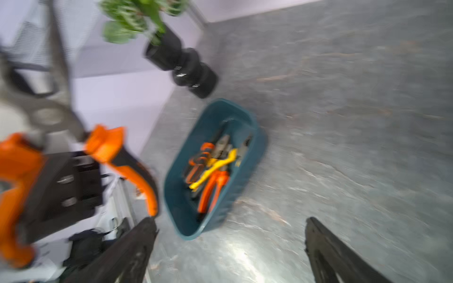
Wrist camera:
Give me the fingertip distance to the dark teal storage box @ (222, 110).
28.6 centimetres.

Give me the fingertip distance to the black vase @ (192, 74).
39.2 centimetres.

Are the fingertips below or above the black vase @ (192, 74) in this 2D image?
Below.

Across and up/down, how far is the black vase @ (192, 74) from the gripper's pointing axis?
Left: 9.5 centimetres and up: 4.1 centimetres.

